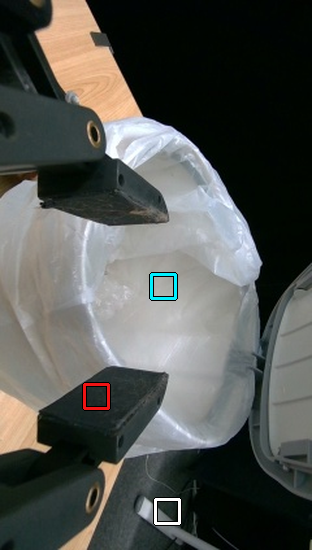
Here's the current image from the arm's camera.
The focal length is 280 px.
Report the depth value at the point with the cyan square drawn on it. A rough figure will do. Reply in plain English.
The point with the cyan square drawn on it sits about 0.33 m away.
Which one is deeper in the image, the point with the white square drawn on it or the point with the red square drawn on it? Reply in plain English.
That's the point with the white square drawn on it.
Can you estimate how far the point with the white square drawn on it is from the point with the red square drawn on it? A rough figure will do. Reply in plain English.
Best guess: 1.81 m.
